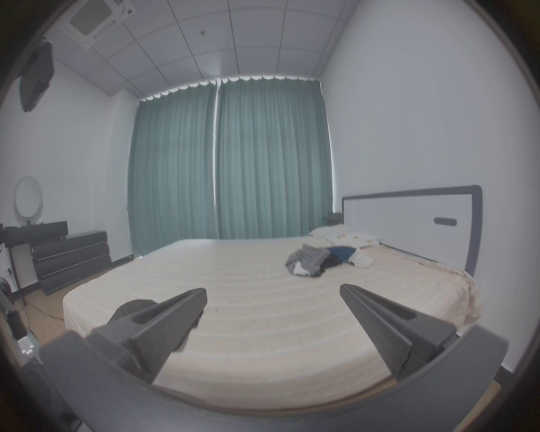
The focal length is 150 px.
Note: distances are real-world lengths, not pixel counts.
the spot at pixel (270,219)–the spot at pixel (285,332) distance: 5.4ft
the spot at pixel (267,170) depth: 6.4ft
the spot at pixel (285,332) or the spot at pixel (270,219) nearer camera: the spot at pixel (285,332)
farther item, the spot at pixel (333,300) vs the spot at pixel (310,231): the spot at pixel (310,231)
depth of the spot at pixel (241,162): 6.3ft
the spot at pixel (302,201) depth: 6.6ft
